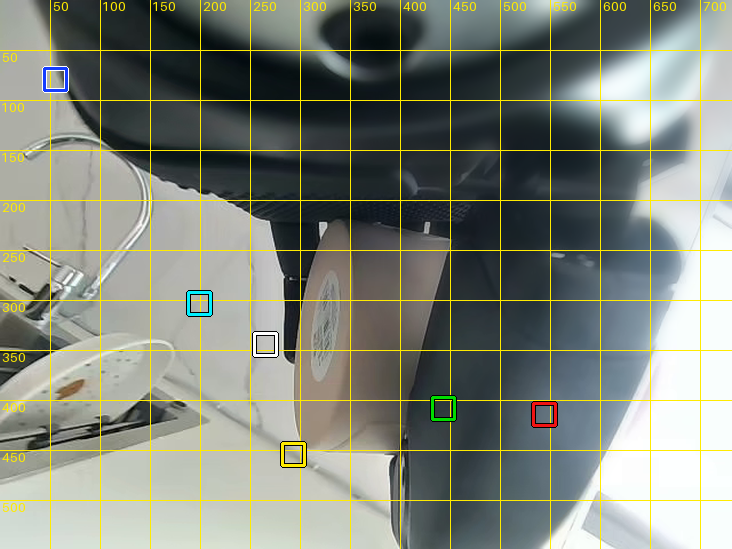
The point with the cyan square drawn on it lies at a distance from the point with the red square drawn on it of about 66.8 cm.
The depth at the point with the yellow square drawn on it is 55.8 cm.
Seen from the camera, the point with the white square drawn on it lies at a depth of 62.0 cm.
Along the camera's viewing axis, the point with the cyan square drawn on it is 62.4 cm out.
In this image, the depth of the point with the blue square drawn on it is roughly 68.7 cm.
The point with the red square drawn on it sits 6.0 cm from the camera.
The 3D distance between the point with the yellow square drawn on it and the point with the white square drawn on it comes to 19.0 cm.
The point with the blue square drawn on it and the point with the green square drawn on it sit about 102.1 cm from each other.
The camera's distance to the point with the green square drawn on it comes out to 7.0 cm.
